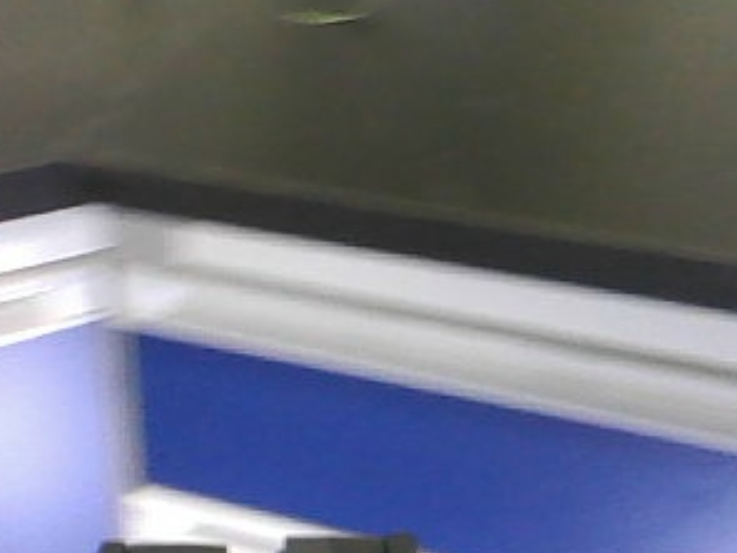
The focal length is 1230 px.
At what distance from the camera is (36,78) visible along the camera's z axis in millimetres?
568

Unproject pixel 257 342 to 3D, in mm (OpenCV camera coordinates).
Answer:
(-48, 30, 541)

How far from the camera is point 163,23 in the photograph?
628 mm

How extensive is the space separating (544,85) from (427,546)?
22.5 cm

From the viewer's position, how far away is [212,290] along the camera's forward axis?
1.747 feet

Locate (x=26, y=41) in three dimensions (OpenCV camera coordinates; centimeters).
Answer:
(-17.0, -11.8, 60.3)

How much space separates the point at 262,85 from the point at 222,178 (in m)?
0.09

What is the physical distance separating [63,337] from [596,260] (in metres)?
0.23

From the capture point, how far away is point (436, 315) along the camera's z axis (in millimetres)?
508

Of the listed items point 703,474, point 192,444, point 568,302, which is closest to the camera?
point 568,302

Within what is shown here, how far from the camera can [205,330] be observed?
1.784 ft

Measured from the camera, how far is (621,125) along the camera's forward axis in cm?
55.2

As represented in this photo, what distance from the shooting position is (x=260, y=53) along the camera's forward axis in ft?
1.98

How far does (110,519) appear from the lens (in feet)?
2.01

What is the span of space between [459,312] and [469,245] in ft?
0.11

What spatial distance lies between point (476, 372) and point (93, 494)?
0.21 m

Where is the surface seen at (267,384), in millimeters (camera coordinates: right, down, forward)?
(-46, 50, 562)

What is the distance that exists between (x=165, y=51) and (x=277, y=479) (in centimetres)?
21.8

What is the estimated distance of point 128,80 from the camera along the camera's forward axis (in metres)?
0.57

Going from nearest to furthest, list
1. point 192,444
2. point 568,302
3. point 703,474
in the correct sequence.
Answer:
1. point 568,302
2. point 703,474
3. point 192,444

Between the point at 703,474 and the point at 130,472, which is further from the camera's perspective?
the point at 130,472

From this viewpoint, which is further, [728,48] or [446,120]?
[728,48]
